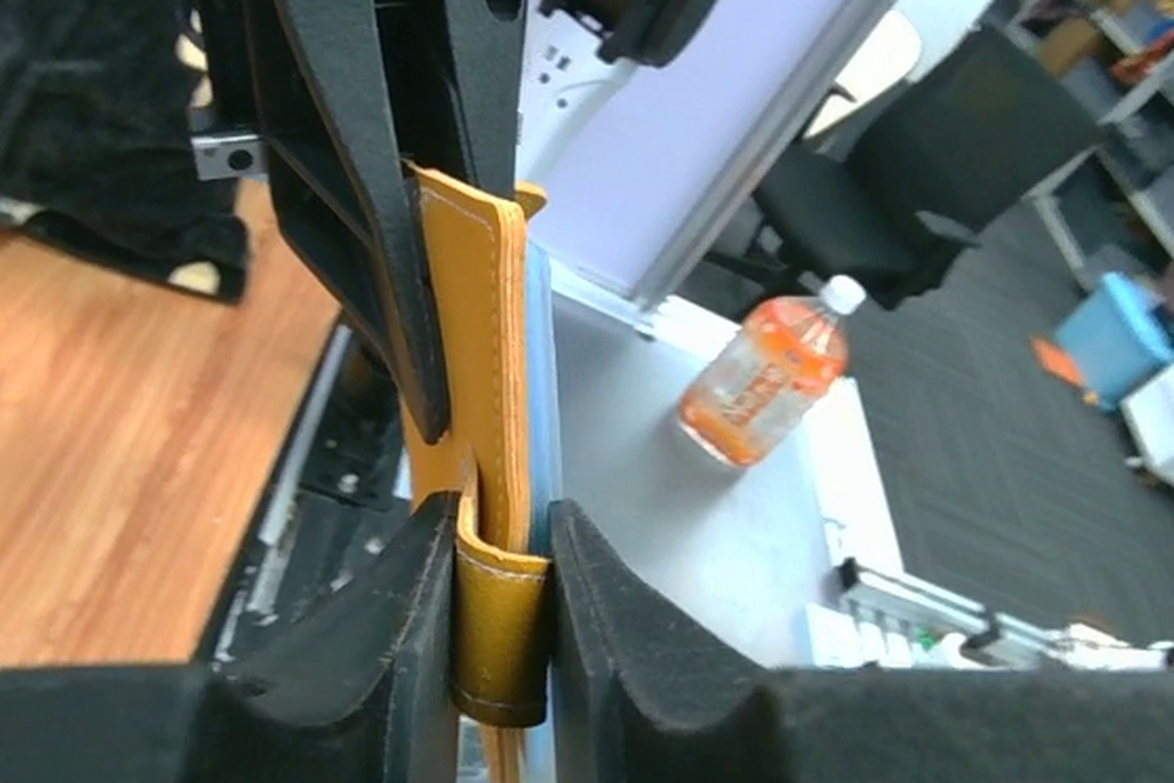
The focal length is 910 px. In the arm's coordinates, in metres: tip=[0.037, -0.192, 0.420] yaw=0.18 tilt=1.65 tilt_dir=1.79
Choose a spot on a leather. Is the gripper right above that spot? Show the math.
Leather: at (474, 224)
Spot straight below the gripper: (502, 503)
Error right in the picture ≈ -0.021 m
Error up in the picture ≈ 0.019 m
Picture right, in the arm's axes = (cos(yaw), sin(yaw)) = (cos(0.18), sin(0.18)) = (0.984, 0.179)
Picture up, in the arm's axes = (-sin(yaw), cos(yaw)) = (-0.179, 0.984)
Move = error right * picture right + error up * picture up = -0.021 * (0.984, 0.179) + 0.019 * (-0.179, 0.984) = (-0.024, 0.015) m
Goal = tip + move = (0.037, -0.192) + (-0.024, 0.015) = (0.013, -0.177) m
Length of the move = sqrt((-0.024)^2 + 0.015^2) = 0.028 m
Lined up (within 0.02 m)? 0.028 >= 0.02, so no
